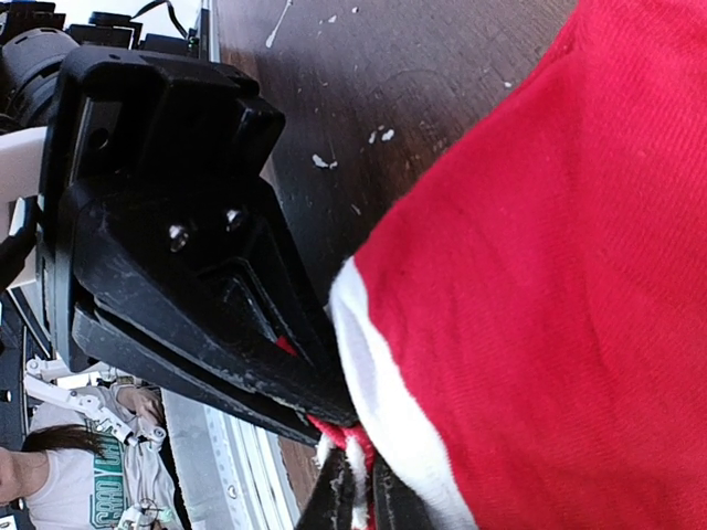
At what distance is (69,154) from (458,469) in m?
0.111

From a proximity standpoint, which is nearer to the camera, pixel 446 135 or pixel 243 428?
pixel 446 135

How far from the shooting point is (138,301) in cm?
7.3

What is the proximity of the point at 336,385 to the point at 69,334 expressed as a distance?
0.264 ft

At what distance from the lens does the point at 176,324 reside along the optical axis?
7.5 centimetres

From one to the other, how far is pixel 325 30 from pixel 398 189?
0.268ft

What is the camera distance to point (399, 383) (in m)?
0.073

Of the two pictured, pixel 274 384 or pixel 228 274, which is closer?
pixel 274 384

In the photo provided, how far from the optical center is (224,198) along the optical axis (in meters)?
0.101

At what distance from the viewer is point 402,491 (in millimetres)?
69

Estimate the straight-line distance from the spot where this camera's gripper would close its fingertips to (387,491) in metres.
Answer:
0.023

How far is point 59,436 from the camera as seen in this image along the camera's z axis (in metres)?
0.718

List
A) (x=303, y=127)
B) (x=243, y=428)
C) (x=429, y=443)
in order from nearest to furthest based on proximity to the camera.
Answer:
(x=429, y=443) → (x=303, y=127) → (x=243, y=428)

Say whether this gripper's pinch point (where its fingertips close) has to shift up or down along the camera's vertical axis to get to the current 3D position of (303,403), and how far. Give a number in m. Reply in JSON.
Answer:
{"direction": "up", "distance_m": 0.021}

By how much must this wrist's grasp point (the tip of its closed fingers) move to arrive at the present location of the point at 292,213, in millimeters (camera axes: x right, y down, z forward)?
(-28, -74, 53)

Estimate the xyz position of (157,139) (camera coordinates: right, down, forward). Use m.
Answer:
(-0.051, -0.031, 0.082)

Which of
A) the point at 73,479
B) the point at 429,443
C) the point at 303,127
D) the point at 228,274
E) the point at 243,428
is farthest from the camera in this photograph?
the point at 73,479

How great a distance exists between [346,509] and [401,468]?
0.015 m

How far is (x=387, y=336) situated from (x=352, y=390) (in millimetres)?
15

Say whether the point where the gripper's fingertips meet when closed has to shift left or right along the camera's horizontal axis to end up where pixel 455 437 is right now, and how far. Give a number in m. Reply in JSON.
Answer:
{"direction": "right", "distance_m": 0.016}

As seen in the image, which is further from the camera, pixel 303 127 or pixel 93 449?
pixel 93 449

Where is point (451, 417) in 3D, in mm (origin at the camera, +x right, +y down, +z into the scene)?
(17, 29, 64)

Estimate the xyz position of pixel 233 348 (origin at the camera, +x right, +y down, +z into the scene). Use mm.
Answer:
(-27, 19, 78)

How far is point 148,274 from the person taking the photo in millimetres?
70

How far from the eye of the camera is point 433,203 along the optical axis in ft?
0.242

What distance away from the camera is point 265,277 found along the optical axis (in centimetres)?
11.1

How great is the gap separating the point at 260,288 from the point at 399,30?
8.8cm
